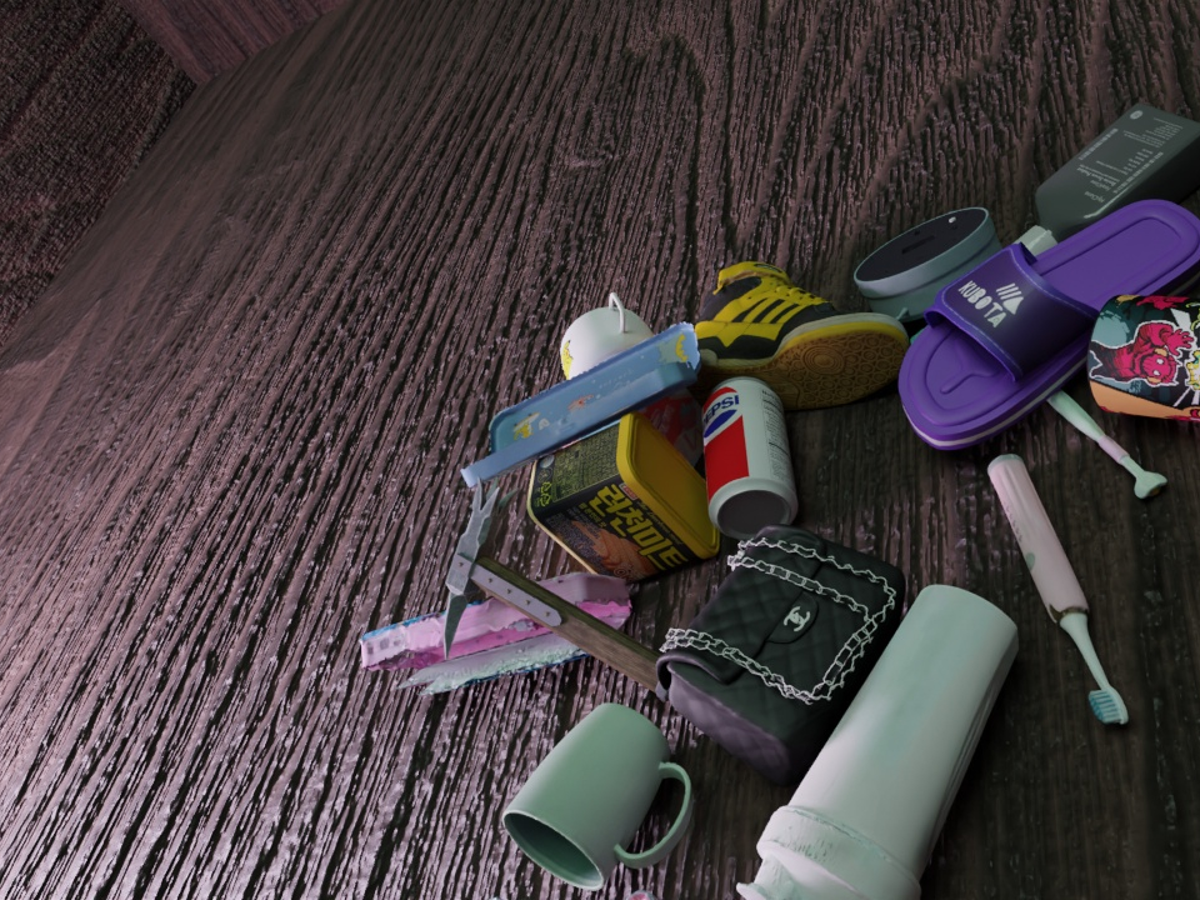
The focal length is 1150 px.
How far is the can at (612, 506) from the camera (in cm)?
92.8
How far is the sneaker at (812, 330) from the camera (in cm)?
99.8
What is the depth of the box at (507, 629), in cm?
94.3
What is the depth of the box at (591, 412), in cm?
94.9
